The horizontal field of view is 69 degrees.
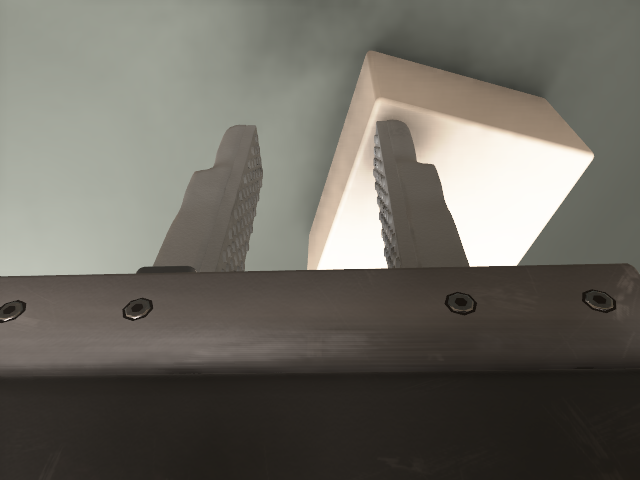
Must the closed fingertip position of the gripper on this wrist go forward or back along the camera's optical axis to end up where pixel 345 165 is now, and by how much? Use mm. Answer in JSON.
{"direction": "forward", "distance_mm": 20}

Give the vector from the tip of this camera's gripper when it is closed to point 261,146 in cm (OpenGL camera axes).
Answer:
(-2.6, 1.2, -5.5)

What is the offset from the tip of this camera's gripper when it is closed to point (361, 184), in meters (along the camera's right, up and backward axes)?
(0.016, -0.011, -0.009)

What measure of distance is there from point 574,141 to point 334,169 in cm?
9.3

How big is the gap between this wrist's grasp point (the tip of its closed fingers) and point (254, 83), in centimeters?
5.7

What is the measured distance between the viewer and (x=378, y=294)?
2.92 inches

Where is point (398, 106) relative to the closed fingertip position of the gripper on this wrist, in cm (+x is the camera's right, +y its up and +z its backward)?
(2.6, 1.2, 1.0)

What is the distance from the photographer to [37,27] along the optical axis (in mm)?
184

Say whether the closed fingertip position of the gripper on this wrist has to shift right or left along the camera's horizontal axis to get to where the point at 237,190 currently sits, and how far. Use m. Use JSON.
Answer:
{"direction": "left", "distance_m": 0.021}

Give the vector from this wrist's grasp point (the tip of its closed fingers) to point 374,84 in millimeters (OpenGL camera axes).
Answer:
(20, 22, 1)

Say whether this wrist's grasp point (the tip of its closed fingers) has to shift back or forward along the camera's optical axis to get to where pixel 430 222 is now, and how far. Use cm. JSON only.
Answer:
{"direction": "back", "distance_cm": 5.3}

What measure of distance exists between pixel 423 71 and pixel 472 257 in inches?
3.01

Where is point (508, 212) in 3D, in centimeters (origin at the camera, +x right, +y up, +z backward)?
(7.1, 1.0, -17.6)

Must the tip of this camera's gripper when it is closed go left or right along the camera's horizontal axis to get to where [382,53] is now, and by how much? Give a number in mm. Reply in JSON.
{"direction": "right", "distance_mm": 26}

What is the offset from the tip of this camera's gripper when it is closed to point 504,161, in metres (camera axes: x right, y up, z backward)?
(0.065, -0.004, -0.002)

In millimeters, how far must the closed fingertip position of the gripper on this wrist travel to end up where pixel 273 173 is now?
68

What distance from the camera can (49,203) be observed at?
238mm

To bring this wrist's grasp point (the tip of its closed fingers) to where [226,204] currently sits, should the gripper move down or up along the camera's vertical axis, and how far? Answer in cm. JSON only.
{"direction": "down", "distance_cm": 2.2}

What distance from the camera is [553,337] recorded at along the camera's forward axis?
66 millimetres

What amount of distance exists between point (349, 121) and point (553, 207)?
85 mm
